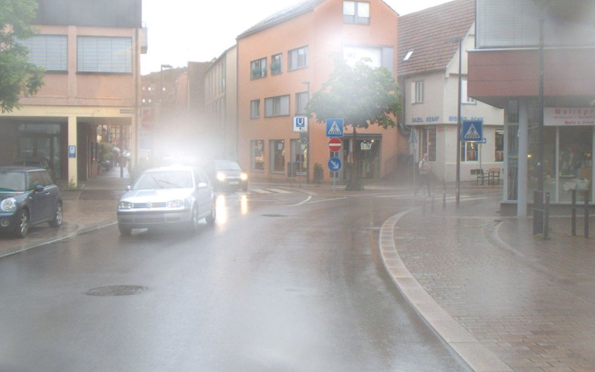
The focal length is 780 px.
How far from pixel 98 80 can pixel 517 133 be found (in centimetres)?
1896

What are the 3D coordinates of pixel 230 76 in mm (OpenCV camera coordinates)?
(-5683, -8928, 66359)

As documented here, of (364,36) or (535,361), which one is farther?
(364,36)

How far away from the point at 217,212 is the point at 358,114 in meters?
17.1

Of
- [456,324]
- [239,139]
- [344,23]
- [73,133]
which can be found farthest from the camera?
[239,139]

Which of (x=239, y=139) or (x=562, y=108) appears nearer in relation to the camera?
(x=562, y=108)

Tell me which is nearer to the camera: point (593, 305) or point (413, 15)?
point (593, 305)

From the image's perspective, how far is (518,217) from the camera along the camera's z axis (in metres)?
22.5

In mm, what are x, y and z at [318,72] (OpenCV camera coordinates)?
(1320, -6812, 49189)

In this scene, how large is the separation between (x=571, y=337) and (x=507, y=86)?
15683 millimetres

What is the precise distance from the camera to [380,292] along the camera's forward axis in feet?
32.8

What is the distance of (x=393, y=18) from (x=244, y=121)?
15.4 meters

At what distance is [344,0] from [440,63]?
7177 mm

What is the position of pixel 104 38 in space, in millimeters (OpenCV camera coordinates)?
(-8446, -6163, 34004)

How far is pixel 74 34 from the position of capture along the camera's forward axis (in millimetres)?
33618

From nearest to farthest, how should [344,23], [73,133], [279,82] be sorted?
1. [73,133]
2. [344,23]
3. [279,82]

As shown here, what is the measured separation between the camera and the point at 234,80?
66.4m

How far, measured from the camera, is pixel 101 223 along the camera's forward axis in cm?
2060

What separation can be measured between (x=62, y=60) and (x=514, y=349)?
3028 centimetres

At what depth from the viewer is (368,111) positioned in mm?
36439

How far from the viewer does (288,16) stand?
52.9m

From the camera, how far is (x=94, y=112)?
112 ft

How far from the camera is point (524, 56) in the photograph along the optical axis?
21.8 metres
